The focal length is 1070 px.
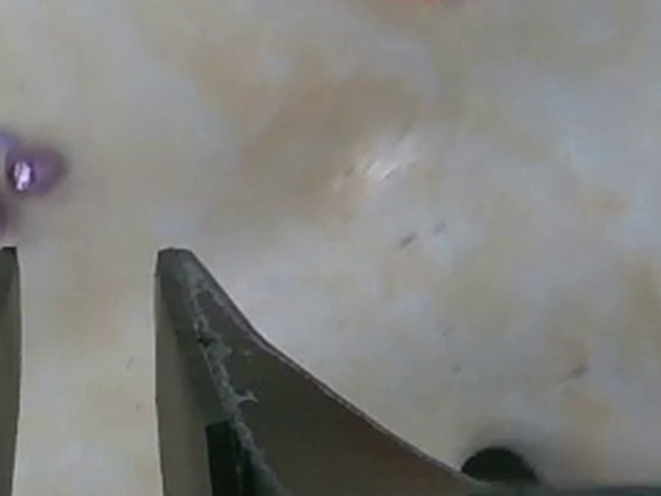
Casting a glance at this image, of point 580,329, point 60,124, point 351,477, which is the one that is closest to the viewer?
point 351,477

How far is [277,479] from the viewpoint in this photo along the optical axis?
0.077m

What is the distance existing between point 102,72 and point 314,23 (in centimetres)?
5.2

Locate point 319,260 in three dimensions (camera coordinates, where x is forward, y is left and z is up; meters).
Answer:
(0.268, 0.004, -0.003)

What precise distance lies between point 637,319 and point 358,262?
6.7cm

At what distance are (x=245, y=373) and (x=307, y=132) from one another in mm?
161

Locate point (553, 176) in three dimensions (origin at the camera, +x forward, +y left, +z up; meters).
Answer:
(0.264, -0.051, 0.017)

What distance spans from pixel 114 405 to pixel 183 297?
0.527 ft

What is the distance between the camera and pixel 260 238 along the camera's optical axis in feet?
0.873

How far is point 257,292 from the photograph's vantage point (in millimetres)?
271

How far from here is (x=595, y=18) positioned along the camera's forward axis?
25.2 centimetres

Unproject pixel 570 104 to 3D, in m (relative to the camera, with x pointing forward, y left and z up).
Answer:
(0.258, -0.054, 0.034)

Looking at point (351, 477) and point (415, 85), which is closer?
point (351, 477)

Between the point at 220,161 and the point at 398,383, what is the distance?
0.072m

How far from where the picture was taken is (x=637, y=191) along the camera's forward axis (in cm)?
26.6

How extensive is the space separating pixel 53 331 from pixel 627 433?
144 mm

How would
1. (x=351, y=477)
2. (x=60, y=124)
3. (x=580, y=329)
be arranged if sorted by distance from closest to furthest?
(x=351, y=477) → (x=60, y=124) → (x=580, y=329)

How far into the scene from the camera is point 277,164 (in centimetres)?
26.0

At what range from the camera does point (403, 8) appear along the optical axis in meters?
0.249

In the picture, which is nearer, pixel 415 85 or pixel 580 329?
pixel 415 85

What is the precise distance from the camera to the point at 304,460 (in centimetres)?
8.3

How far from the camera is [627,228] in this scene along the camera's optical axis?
26.9cm
